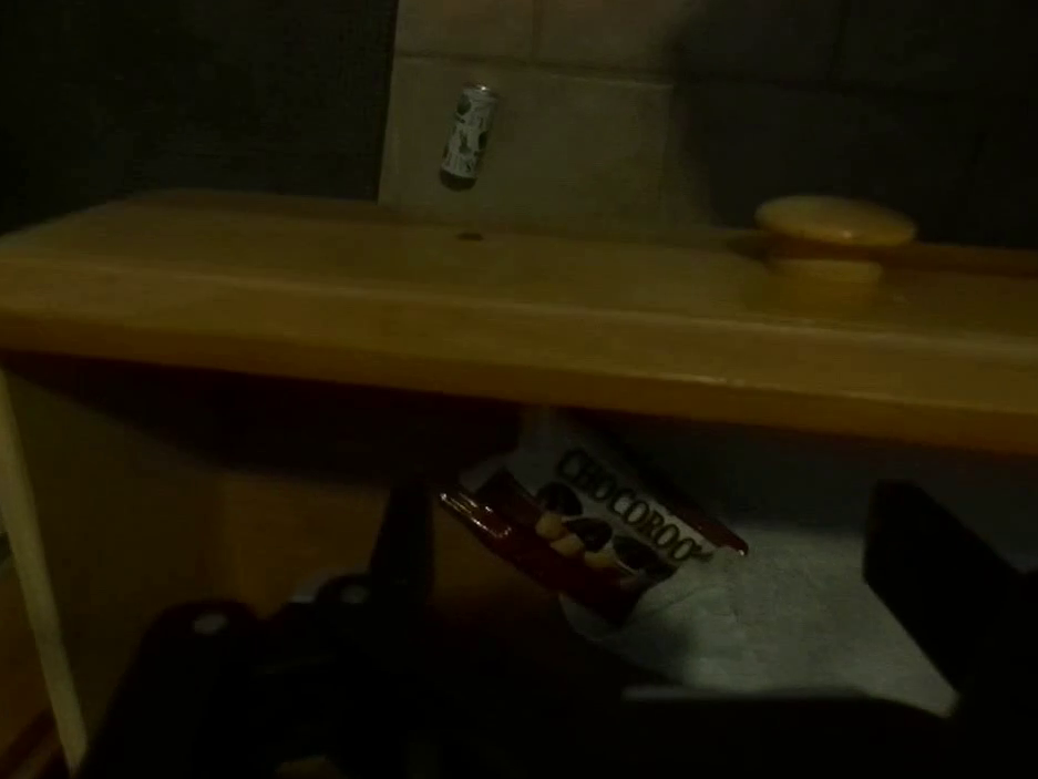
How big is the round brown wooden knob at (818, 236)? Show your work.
Real size ≈ 3.6 cm
Opposite edges: (767, 231), (897, 245)
Size in pixels = √((897 − 767)² + (245 − 231)²) = 131 px
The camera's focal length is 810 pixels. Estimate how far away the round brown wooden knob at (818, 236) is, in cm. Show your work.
Depth = focal length × real size / size in pixels = 810 × 3.6 / 131 = 22.3 cm
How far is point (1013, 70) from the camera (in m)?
0.799
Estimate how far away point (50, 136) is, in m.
0.950
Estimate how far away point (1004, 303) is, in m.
0.229
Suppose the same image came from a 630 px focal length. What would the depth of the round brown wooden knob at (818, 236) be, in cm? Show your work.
Depth = focal length × real size / size in pixels = 630 × 3.6 / 131 = 17.3 cm
